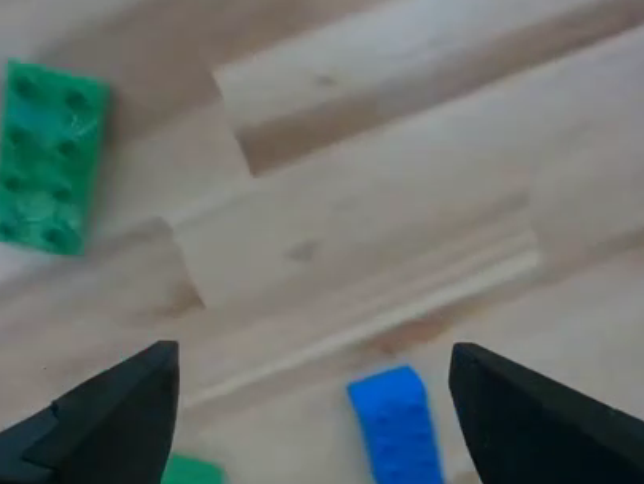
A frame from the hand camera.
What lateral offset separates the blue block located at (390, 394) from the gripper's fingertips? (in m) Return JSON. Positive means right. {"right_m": 0.041}
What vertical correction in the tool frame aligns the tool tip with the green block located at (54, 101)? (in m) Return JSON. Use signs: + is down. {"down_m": -0.053}
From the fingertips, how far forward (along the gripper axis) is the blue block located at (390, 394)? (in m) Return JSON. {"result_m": 0.106}
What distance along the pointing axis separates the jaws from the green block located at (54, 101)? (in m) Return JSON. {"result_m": 0.087}
